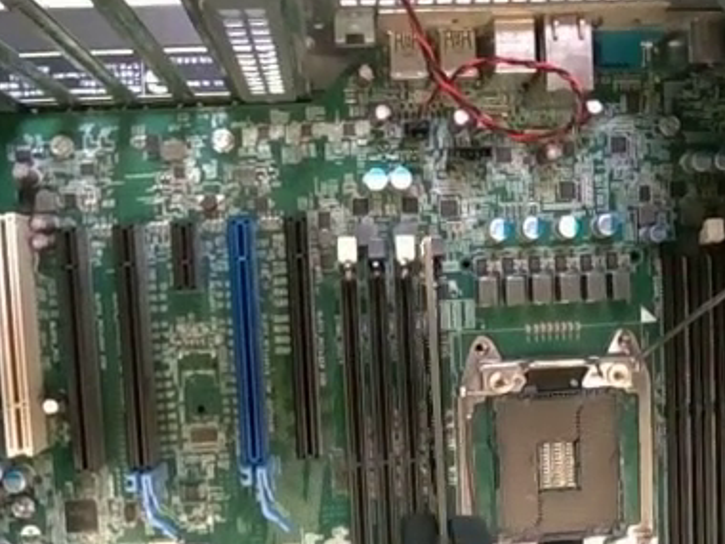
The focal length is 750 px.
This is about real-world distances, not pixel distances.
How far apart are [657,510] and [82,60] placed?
26.5cm

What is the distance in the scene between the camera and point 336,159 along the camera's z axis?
0.29 metres

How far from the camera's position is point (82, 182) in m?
0.28

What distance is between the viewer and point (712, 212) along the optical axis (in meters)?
0.29

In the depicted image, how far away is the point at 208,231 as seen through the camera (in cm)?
28.6

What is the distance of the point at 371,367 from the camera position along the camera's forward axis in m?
0.28

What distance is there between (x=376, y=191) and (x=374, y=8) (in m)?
0.07

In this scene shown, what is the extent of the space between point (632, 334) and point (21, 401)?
230 millimetres

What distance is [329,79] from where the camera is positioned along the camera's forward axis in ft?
0.95

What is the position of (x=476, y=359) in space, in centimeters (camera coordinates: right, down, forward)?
(4.4, 3.4, 28.8)

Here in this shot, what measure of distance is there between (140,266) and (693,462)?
228 millimetres

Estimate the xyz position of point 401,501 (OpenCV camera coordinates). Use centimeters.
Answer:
(1.5, 8.8, 28.4)

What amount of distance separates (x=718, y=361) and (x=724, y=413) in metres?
0.02

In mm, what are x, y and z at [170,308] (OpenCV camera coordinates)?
(-72, 14, 285)

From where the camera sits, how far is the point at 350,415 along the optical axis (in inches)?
11.20

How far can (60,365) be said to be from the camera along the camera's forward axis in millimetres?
282

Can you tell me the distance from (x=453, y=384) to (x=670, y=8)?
0.508ft

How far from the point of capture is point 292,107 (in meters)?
0.29

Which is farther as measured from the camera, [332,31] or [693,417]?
[693,417]
